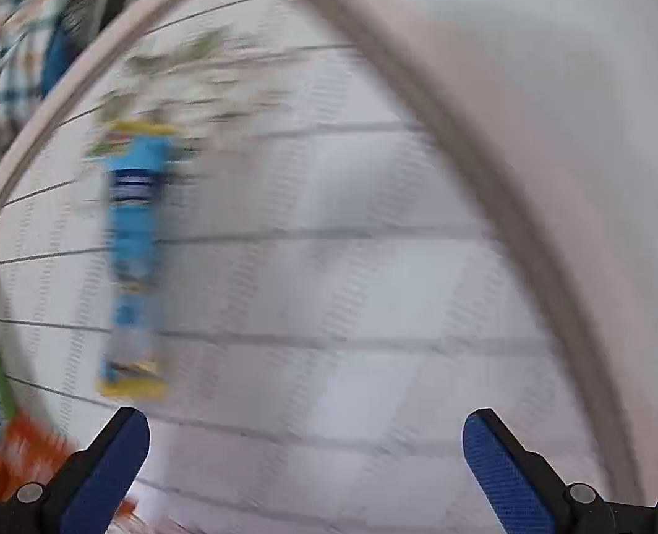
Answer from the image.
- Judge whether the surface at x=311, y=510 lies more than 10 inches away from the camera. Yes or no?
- No.
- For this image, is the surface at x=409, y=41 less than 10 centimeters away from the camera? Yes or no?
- No.
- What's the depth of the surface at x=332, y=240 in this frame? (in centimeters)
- It's roughly 18.7 centimeters from the lens.
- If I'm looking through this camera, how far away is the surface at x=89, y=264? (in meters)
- About 0.226 meters from the camera.
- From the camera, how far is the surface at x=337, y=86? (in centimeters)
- It's about 18.8 centimeters away.
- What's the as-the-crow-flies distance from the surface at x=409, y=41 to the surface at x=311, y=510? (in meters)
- Looks like 0.269 meters.
